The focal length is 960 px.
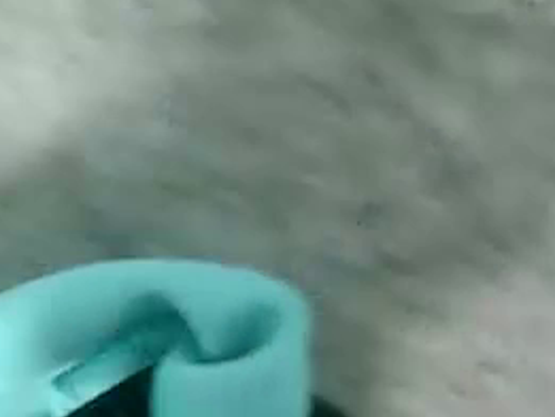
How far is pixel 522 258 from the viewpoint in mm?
127

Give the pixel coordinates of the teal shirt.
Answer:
(194, 381)

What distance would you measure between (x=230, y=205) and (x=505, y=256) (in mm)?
37

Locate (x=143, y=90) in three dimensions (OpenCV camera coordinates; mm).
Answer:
(-17, -15, 120)

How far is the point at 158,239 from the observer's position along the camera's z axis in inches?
5.02

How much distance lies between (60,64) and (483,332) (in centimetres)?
6.6

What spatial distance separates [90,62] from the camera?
0.12m

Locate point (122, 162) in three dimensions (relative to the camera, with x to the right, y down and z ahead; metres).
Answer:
(-0.020, -0.006, 0.124)

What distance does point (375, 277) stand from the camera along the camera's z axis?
12.8cm

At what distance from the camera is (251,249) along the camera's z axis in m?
0.13

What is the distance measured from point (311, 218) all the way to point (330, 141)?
0.01 meters

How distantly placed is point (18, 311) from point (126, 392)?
0.67 inches

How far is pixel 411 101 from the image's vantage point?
0.391ft

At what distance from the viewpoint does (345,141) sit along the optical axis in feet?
0.40

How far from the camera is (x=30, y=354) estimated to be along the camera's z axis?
0.12 metres
